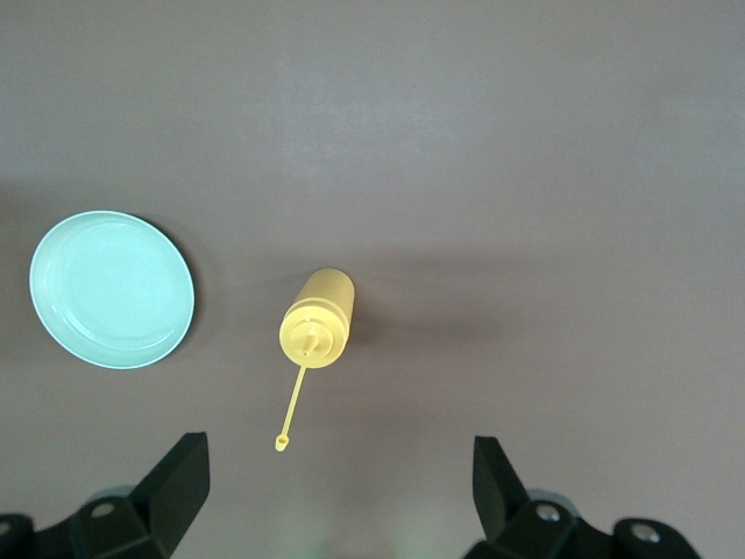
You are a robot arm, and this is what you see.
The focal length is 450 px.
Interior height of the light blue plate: 18mm
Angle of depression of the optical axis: 77 degrees
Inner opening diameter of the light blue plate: 186mm
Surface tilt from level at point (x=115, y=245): 4 degrees
